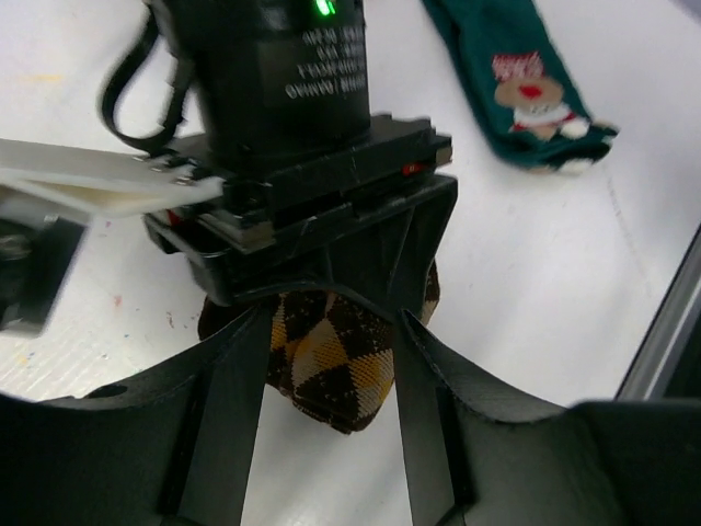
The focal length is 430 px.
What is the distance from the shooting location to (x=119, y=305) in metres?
0.212

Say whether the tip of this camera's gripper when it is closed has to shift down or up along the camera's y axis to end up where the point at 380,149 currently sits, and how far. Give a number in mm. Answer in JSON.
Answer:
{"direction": "up", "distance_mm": 53}

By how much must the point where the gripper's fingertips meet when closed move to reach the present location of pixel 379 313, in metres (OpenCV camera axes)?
(0.018, 0.002, 0.026)

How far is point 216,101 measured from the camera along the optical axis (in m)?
0.119

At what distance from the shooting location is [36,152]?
10.1cm

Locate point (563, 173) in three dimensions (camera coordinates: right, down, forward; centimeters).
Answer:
(15.1, -6.5, 29.9)

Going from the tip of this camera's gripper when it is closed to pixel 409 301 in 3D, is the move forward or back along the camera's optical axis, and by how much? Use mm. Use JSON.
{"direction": "forward", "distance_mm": 40}

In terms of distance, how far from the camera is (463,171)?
28.1 centimetres

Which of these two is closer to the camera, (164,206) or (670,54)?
(164,206)

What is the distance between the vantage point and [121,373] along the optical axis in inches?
8.02

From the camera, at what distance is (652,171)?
0.319 meters

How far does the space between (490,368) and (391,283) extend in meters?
0.110

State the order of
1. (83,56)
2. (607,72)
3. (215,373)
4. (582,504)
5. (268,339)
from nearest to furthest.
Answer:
(582,504) → (215,373) → (268,339) → (83,56) → (607,72)

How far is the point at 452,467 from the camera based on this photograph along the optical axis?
0.065 m

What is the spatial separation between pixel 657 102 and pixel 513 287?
0.722ft

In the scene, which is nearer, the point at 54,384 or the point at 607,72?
the point at 54,384

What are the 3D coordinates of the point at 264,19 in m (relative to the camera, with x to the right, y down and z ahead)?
(-0.021, -0.062, 0.106)

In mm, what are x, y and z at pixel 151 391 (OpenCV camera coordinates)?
(-35, 22, 75)

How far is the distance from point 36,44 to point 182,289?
0.544ft

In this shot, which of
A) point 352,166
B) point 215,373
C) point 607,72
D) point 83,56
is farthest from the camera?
point 607,72

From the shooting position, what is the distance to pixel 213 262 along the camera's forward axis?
4.35 inches

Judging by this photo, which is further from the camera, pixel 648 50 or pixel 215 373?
pixel 648 50

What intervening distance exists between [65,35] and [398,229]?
0.770 feet

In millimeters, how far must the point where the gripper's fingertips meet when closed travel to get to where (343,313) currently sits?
39

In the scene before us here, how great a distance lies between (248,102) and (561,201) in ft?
0.809

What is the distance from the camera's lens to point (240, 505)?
111mm

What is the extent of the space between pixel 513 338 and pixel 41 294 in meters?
0.233
